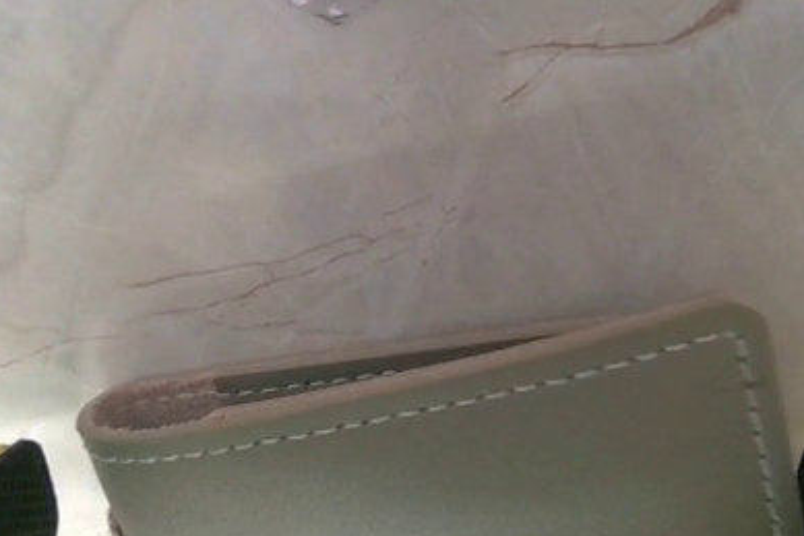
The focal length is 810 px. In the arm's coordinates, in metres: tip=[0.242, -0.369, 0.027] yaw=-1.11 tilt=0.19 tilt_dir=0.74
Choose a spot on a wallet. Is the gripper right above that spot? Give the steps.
Wallet: at (546, 499)
Spot straight below the gripper: (420, 490)
Error right in the picture ≈ 0.013 m
Error up in the picture ≈ 0.007 m
Picture right, in the arm's axes = (cos(yaw), sin(yaw)) = (cos(-1.11), sin(-1.11)) = (0.445, -0.896)
Picture up, in the arm's axes = (-sin(yaw), cos(yaw)) = (0.896, 0.445)
Move = error right × picture right + error up × picture up = 0.013 × (0.445, -0.896) + 0.007 × (0.896, 0.445) = (0.012, -0.009) m
Target = tip + move = (0.242, -0.369) + (0.012, -0.009) = (0.254, -0.378) m
Distance to move = √(0.012² + (-0.009)²) = 0.015 m
Lined up (within 0.02 m)? 0.015 < 0.02, so yes
